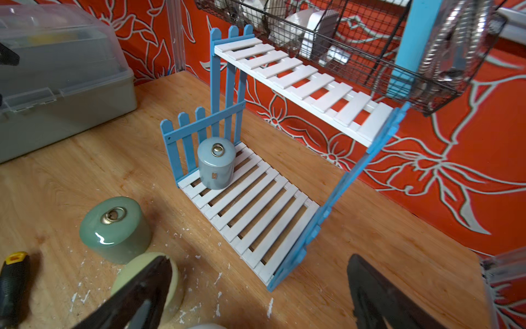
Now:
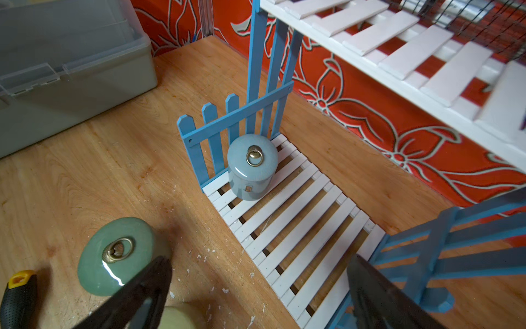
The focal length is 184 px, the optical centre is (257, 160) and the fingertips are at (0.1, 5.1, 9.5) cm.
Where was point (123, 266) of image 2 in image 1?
[118, 226]
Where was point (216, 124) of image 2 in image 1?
[188, 127]
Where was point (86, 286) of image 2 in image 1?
[87, 242]
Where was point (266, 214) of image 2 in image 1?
[229, 199]
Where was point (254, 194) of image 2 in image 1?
[220, 185]
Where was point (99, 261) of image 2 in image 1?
[98, 224]
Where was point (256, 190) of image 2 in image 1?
[221, 180]
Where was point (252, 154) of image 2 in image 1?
[216, 148]
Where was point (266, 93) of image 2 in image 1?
[225, 108]
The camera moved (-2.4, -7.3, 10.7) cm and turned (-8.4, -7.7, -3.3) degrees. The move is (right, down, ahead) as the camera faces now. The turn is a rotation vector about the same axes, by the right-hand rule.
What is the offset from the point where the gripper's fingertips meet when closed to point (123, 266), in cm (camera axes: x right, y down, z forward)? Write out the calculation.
In image 1: (118, 226)
Lens distortion: small
With the camera's turn undone = (118, 226) rotated by (8.4, 7.7, 3.3) degrees = (155, 186)
Disparity in y = 186 - 266 = -80 px
Pixels from centre = 186 - 160 = 26 px
Depth = (focal length * move down - pixels from centre * move ahead) / disparity = (184 * (-7.3) - 26 * 10.7) / (-80) = (-1343.2 - 278.2) / (-80) = -1621.4 / (-80) = 20.3 cm
Right of the camera ~ -14.8 cm
Down from the camera ~ 11.0 cm
From the fingertips = (right, down, depth) - fingertips = (-14.8, 11.0, 20.3) - (0.1, 5.1, 9.5) = (-14.9, 5.9, 10.8) cm
Between the fingers? no
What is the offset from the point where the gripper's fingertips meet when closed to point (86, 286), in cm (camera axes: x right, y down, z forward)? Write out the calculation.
In image 1: (87, 242)
Lens distortion: small
With the camera's turn undone = (87, 242) rotated by (8.4, 7.7, 3.3) degrees = (131, 197)
Disparity in y = 197 - 286 = -89 px
Pixels from centre = 197 - 160 = 37 px
Depth = (focal length * move down - pixels from centre * move ahead) / disparity = (184 * (-7.3) - 37 * 10.7) / (-89) = (-1343.2 - 395.9) / (-89) = -1739.1 / (-89) = 19.5 cm
Right of the camera ~ -18.1 cm
Down from the camera ~ 12.4 cm
From the fingertips = (right, down, depth) - fingertips = (-18.1, 12.4, 19.5) - (0.1, 5.1, 9.5) = (-18.2, 7.3, 10.0) cm
Between the fingers? no
